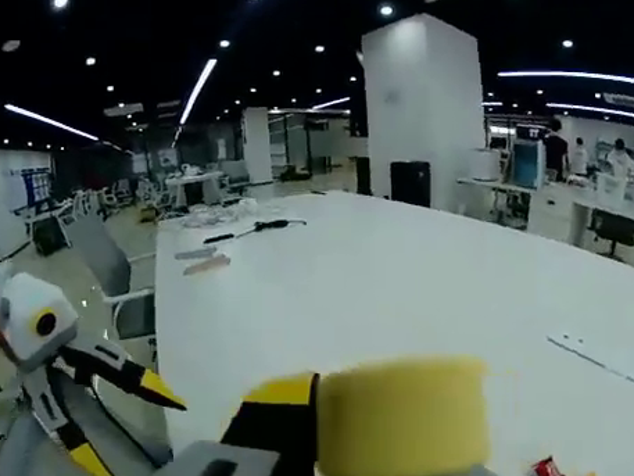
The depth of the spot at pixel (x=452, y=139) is 2.66 meters.
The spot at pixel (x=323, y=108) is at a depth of 5.35 meters.
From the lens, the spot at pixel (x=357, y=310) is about 0.53 meters away.
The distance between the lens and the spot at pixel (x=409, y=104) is 2.70 meters.
